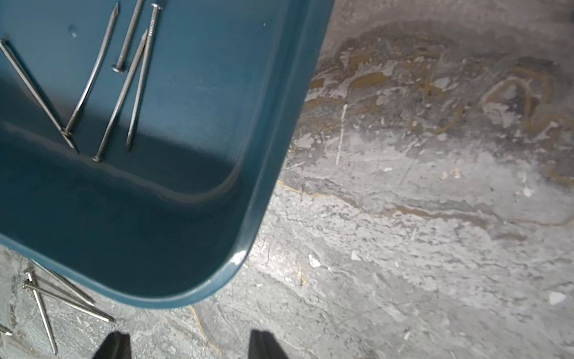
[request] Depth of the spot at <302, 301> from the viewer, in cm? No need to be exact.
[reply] Roughly 24cm
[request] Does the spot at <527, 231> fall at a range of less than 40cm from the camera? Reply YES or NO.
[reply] YES
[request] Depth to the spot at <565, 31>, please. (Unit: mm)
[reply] Roughly 191mm
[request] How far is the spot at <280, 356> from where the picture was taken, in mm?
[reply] Roughly 86mm
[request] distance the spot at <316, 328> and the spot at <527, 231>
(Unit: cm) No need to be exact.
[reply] Roughly 13cm
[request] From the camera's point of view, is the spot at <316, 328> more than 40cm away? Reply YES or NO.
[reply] NO
